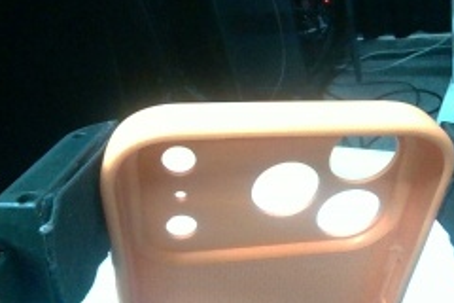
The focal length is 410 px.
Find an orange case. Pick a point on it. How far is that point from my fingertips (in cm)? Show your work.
Where the fingertips would meet: at (266, 148), depth ~ 11.2 cm
Orange case: at (252, 283), depth ~ 9.5 cm
Ahead = object depth - fingertip depth = 9.5 - 11.2 = -1.7 cm
Right of the fingertips ~ -0.4 cm
Down from the fingertips ~ 3.0 cm
Straight-line distance = sqrt(ahead**2 + right**2 + down**2) = sqrt((-1.7)**2 + (-0.4)**2 + 3.0**2) = 3.5 cm
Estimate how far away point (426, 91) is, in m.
1.704
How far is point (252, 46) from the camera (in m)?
1.609
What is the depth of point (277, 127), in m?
0.075
